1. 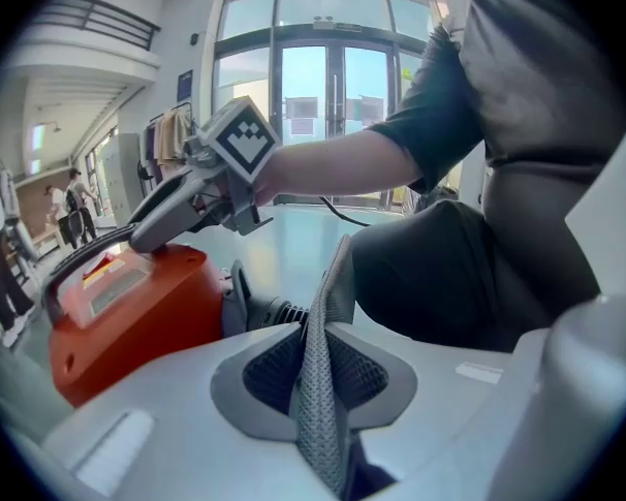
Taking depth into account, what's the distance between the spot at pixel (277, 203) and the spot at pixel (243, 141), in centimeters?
Around 210 centimetres.

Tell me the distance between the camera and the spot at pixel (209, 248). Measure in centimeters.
Around 105 centimetres.

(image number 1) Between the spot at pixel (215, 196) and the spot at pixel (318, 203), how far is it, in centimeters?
Around 206 centimetres.

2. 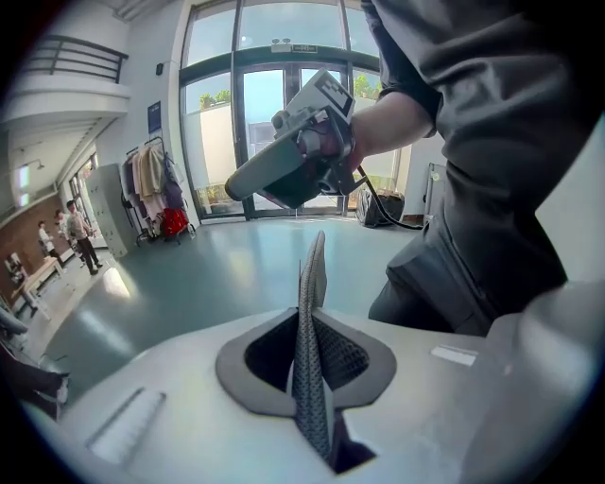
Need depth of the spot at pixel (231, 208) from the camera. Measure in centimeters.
Around 219 centimetres.

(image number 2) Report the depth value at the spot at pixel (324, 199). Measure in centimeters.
Around 223 centimetres.

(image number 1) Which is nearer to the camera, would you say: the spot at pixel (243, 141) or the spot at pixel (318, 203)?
The spot at pixel (243, 141).

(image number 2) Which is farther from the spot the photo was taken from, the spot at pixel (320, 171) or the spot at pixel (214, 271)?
The spot at pixel (214, 271).

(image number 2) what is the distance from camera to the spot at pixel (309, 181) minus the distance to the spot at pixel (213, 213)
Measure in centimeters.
Around -202 centimetres.

